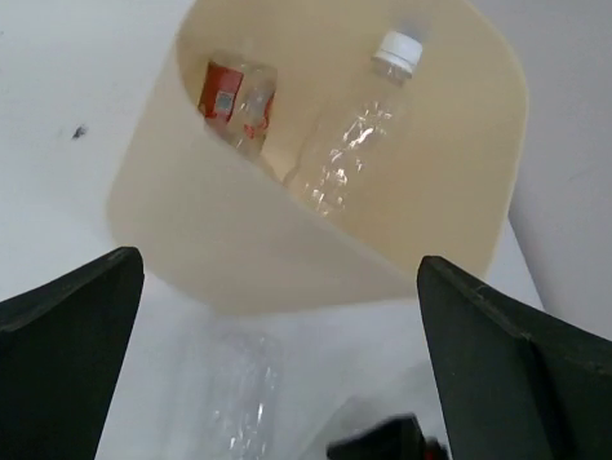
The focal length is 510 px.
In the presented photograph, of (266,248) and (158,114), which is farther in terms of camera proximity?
(266,248)

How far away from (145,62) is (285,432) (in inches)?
14.86

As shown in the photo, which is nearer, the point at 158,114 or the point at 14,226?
the point at 158,114

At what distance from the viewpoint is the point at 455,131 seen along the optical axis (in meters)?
0.370

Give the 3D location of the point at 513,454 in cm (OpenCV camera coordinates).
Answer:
(3.4, 3.7, 8.6)

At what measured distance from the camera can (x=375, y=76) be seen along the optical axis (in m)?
0.374

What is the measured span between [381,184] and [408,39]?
11.2 cm

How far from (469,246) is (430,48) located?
153mm

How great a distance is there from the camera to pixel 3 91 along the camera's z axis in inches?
16.40

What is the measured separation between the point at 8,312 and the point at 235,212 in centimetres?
17.7

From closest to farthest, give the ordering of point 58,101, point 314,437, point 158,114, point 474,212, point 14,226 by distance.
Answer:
point 158,114
point 474,212
point 14,226
point 58,101
point 314,437

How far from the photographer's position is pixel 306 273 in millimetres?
303

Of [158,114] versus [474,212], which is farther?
[474,212]

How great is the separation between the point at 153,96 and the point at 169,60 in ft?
0.111

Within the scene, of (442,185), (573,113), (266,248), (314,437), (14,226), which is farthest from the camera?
(573,113)

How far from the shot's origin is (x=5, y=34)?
0.428 metres

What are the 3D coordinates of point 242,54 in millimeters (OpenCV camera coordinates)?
(-50, -137, 392)

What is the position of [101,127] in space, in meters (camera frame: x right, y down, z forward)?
(-0.186, -0.093, 0.452)

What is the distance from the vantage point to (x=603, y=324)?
0.654 metres

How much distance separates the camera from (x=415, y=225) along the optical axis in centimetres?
36.2

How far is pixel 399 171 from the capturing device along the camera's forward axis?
0.407 meters

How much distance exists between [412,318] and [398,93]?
0.947ft

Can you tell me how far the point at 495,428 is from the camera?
93 mm
